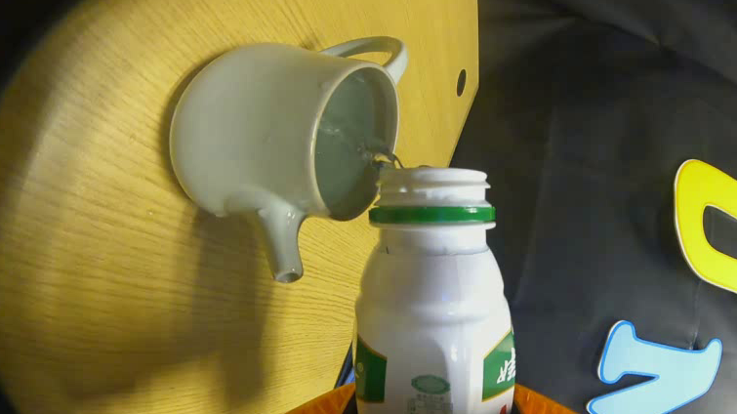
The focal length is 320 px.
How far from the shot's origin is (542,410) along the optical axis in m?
0.075

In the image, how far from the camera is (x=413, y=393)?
0.064 metres

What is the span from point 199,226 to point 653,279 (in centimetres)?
57.5

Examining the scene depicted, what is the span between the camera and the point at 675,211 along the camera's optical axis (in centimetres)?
34.8

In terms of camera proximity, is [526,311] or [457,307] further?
[526,311]

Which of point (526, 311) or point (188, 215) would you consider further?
point (526, 311)

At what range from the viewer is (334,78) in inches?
2.87

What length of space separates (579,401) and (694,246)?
14.59 inches

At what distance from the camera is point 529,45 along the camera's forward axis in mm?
549

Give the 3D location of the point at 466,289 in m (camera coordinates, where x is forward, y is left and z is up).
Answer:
(0.069, -0.023, -0.022)

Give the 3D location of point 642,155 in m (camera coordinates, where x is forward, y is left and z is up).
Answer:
(0.416, -0.509, 0.143)

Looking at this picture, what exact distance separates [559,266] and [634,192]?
22.2 cm

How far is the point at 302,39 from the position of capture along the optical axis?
154 millimetres

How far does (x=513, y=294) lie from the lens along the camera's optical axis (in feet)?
1.381

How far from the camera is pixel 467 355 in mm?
63

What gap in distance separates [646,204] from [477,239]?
1.790ft

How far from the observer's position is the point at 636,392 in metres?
0.248

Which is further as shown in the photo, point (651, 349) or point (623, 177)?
point (623, 177)

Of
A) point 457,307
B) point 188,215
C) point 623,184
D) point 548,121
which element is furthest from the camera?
point 548,121

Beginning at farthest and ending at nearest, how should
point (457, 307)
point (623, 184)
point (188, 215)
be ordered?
1. point (623, 184)
2. point (188, 215)
3. point (457, 307)

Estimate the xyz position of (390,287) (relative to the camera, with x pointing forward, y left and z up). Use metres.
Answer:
(0.074, -0.005, -0.023)

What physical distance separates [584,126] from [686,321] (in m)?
0.452

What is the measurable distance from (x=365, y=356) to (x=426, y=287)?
28 mm
